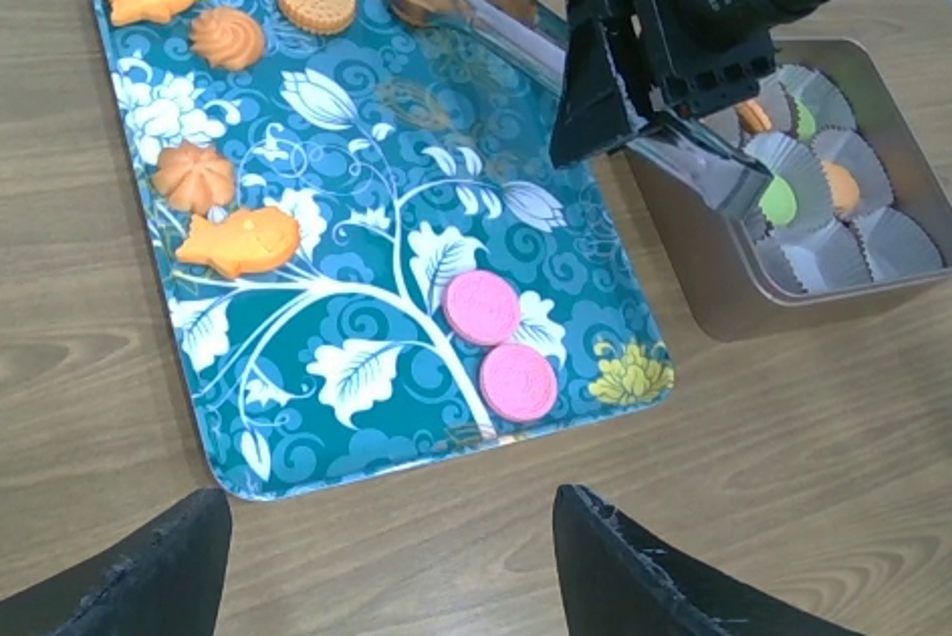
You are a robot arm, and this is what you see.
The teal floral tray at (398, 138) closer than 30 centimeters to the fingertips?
No.
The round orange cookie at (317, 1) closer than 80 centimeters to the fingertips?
Yes.
